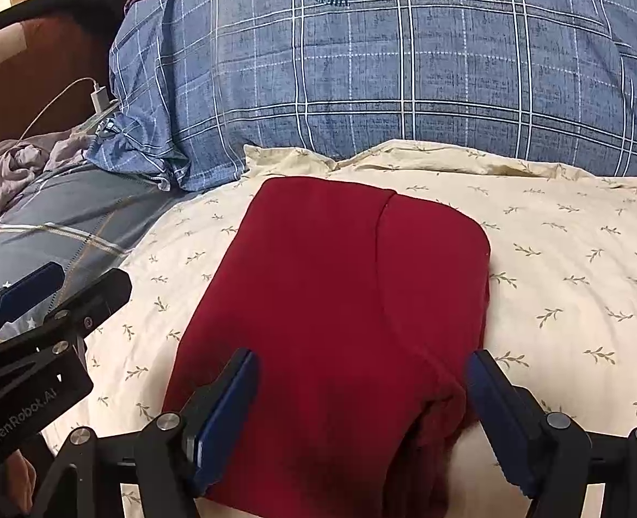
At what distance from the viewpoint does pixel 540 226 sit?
0.909 feet

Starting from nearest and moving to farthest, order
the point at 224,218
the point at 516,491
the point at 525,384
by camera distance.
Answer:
the point at 516,491, the point at 525,384, the point at 224,218

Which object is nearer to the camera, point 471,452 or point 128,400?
point 471,452

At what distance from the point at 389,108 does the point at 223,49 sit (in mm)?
300

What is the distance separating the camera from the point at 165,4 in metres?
0.454

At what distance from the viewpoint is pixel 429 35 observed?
34.7 centimetres

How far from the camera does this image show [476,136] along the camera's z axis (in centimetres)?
38.1

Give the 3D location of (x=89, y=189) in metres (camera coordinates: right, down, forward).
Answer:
(-0.402, -0.119, 0.474)

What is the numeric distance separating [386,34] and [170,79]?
0.398m

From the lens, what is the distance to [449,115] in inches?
15.04

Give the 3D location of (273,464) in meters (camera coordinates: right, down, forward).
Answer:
(-0.025, 0.101, 0.142)

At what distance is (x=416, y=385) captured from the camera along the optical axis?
6.04 inches

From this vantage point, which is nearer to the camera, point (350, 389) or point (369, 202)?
point (350, 389)

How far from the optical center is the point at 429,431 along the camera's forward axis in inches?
5.54

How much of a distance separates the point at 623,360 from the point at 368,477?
0.194 meters

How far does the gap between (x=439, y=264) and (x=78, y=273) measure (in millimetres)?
491

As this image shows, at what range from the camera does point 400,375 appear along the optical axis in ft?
0.527

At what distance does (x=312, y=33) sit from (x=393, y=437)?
0.488m

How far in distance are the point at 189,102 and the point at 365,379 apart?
1.837 ft

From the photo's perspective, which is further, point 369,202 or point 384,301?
point 369,202

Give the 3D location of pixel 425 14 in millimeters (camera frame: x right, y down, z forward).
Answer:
(129, -321, 335)

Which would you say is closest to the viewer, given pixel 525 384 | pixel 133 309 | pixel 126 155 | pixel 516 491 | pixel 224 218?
pixel 516 491

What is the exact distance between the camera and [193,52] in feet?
1.600
